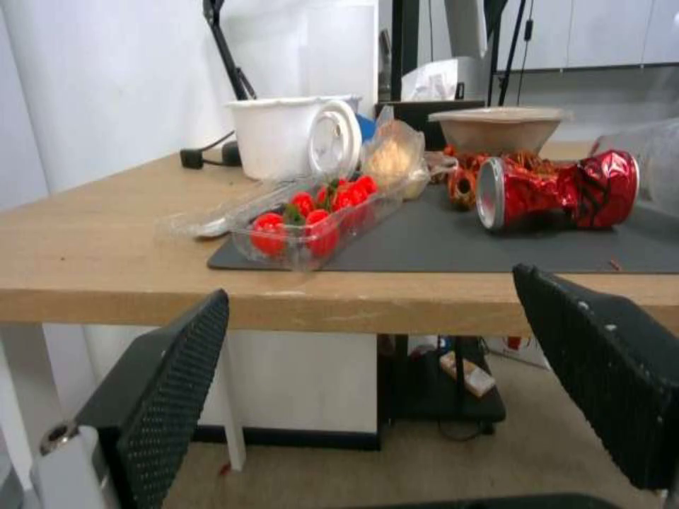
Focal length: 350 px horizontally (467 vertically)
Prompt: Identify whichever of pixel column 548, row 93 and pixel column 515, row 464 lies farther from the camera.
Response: Pixel column 548, row 93

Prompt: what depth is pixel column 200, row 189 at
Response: 504 mm

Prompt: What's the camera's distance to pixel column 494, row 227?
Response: 303 mm

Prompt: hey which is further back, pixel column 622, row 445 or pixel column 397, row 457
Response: Pixel column 397, row 457

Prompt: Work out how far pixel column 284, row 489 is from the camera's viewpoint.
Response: 985 mm

